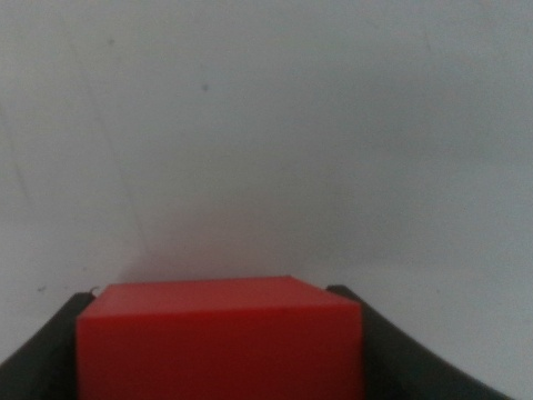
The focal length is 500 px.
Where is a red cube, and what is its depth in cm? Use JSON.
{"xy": [254, 338], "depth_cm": 9.6}
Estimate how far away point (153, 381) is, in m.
0.10
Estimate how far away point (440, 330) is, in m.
0.14
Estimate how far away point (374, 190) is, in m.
0.15
